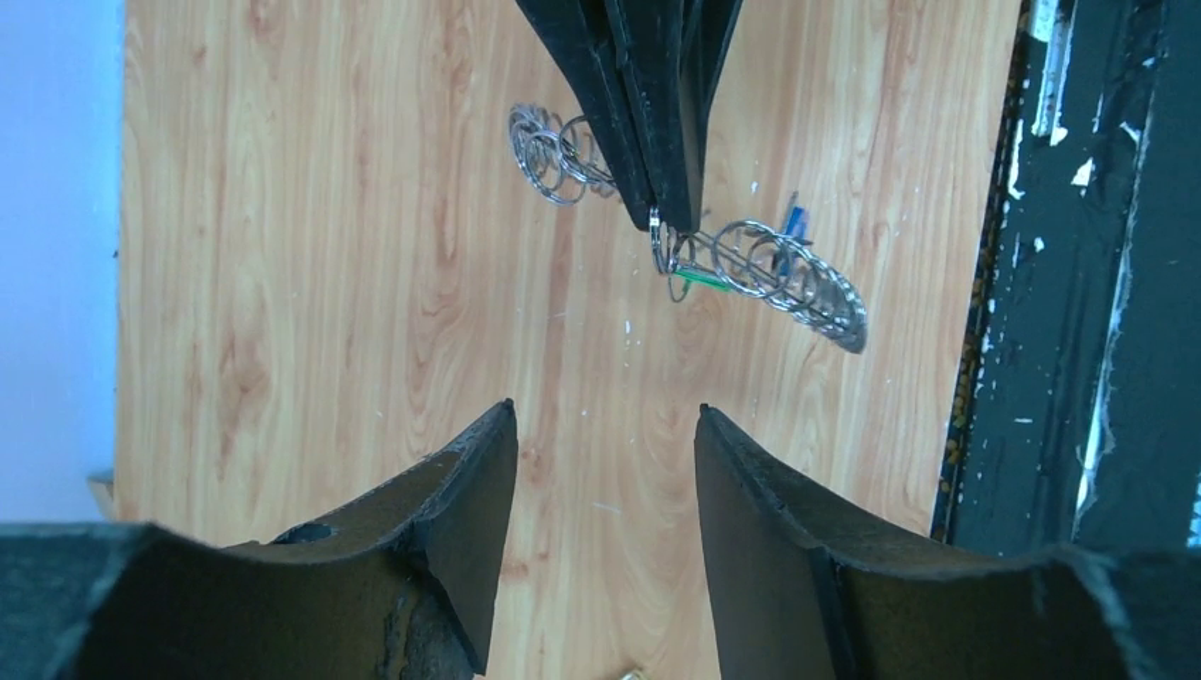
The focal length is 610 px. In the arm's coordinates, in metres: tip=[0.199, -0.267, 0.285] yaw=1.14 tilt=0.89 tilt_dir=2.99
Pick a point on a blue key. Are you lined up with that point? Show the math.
Blue key: at (793, 220)
Spot straight below the gripper: (738, 355)
Offset right in the picture ≈ 0.034 m
Offset up in the picture ≈ 0.088 m
Picture right, in the arm's axes = (cos(yaw), sin(yaw)) = (cos(1.14), sin(1.14)) = (0.418, 0.909)
Picture up, in the arm's axes = (-sin(yaw), cos(yaw)) = (-0.909, 0.418)
Move = offset right · picture right + offset up · picture up = 0.034 · (0.418, 0.909) + 0.088 · (-0.909, 0.418) = (-0.066, 0.068) m
Goal = tip + move = (0.199, -0.267) + (-0.066, 0.068) = (0.133, -0.199) m
Distance to move = √((-0.066)² + 0.068²) = 0.095 m
Lined up (within 0.02 m)? 0.095 ≥ 0.02, so no
